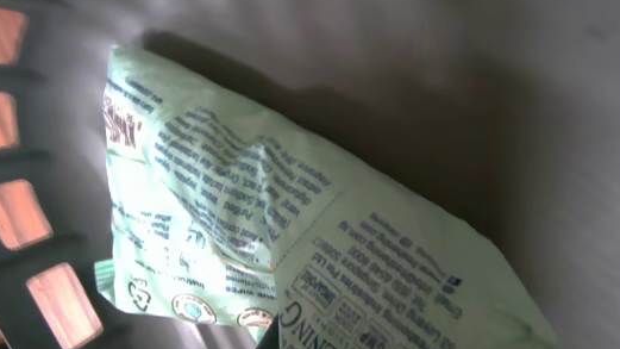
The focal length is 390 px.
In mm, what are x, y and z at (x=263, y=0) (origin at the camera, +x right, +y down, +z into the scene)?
(-11, -43, 99)

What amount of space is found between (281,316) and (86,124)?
0.099 meters

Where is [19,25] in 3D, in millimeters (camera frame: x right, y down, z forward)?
(-77, -40, 109)

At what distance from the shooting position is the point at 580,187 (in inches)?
3.20

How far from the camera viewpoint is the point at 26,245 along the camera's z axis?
0.123 meters

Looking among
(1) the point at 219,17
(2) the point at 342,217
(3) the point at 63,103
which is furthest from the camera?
(3) the point at 63,103

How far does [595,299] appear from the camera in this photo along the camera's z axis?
8.6 centimetres

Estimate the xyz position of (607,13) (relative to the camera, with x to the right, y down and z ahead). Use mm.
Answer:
(58, -31, 71)

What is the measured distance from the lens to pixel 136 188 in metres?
0.100

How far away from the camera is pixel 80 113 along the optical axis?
12.6cm

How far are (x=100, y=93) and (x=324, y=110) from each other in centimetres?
7.2

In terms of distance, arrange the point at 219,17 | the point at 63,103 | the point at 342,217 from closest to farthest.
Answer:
the point at 342,217 → the point at 219,17 → the point at 63,103

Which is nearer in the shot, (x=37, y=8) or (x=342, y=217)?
(x=342, y=217)

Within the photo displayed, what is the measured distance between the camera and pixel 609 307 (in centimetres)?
8.5

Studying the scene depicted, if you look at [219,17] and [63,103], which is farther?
[63,103]

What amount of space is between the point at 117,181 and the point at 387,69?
0.074 meters

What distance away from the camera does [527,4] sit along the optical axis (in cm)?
7.6

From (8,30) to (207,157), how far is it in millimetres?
71

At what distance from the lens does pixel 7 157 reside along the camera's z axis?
12.2 centimetres

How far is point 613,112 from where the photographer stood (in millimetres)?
75

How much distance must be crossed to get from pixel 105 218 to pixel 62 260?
18 mm

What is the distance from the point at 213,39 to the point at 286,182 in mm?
53
